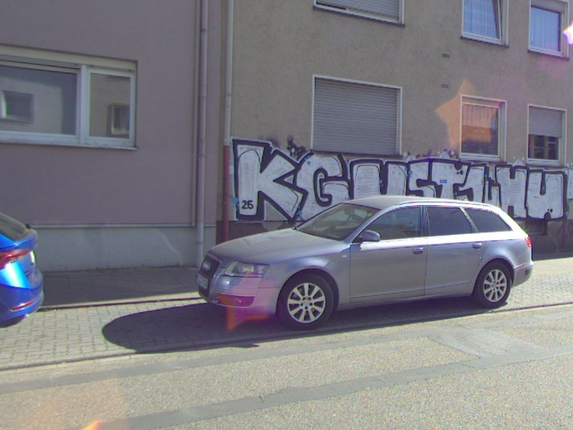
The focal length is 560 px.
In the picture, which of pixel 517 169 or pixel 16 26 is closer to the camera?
pixel 16 26

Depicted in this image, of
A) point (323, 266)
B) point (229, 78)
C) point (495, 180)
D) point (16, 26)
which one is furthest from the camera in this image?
point (495, 180)

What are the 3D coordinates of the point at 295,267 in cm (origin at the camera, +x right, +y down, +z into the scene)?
(11, 58, 651)

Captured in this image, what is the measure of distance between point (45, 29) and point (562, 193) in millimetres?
11930

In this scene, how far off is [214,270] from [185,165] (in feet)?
13.9

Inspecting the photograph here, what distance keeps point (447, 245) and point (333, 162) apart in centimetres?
461

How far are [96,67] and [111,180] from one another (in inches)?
72.2

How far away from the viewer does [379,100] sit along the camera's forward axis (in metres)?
11.8

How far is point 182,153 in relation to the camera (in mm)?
10296

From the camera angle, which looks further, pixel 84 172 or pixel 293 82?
pixel 293 82

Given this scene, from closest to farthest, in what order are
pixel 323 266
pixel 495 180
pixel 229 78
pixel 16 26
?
1. pixel 323 266
2. pixel 16 26
3. pixel 229 78
4. pixel 495 180

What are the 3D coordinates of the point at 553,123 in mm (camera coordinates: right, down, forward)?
(6943, -2305, 13655)

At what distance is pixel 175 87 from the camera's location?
401 inches

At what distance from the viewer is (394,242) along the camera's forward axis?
7038 millimetres

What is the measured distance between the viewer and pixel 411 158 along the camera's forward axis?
39.5ft

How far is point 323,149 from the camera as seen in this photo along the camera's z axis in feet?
36.9

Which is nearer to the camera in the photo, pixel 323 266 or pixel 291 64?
pixel 323 266

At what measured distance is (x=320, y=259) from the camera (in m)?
6.50

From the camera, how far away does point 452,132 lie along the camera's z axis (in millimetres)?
12380

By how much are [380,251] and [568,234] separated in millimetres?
9499

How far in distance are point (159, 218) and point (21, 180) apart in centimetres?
209

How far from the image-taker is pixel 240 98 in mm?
10677

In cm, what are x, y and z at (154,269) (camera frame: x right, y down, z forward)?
(-210, 85, 977)
